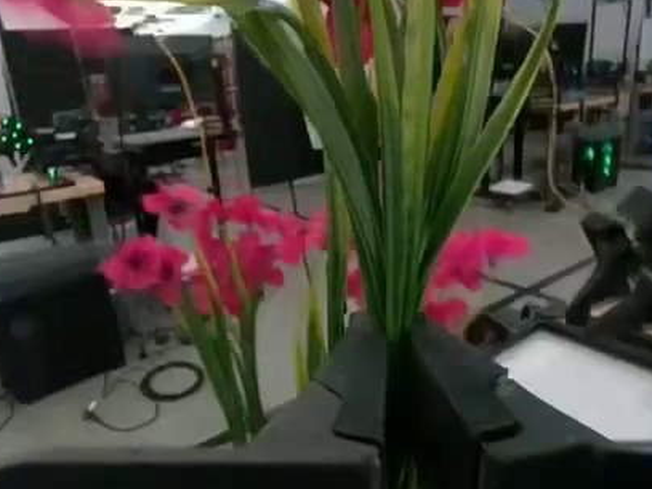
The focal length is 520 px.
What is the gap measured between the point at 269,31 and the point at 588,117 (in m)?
5.588

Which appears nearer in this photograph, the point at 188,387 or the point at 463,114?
the point at 463,114

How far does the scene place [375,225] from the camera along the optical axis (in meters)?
0.099

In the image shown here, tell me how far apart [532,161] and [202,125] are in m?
3.505

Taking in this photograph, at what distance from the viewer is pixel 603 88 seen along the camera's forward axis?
4932 millimetres

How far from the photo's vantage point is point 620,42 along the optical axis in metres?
4.857

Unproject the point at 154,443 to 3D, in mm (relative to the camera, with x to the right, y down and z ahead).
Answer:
(-654, 759, 1985)

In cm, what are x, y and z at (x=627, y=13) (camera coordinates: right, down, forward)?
(284.0, -217.5, 479.0)

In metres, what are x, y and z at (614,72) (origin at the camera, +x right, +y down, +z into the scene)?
(2.792, -1.659, 4.926)

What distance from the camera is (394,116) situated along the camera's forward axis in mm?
93

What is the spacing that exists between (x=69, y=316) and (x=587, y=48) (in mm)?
4869

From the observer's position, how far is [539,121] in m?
4.896

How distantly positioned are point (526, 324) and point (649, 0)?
17.712ft

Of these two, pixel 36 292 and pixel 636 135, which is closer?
pixel 36 292

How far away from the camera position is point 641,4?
4785 mm

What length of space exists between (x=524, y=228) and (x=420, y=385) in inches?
164.91

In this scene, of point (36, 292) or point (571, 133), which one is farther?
point (571, 133)

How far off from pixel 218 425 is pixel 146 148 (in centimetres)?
147.2

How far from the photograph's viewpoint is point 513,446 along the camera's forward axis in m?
0.054

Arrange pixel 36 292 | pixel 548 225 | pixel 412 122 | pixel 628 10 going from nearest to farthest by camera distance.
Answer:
pixel 412 122 < pixel 36 292 < pixel 548 225 < pixel 628 10

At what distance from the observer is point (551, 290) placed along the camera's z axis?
9.670ft

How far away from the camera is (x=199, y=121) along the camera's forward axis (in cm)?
281.3

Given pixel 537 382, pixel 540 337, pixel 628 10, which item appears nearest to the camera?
pixel 537 382
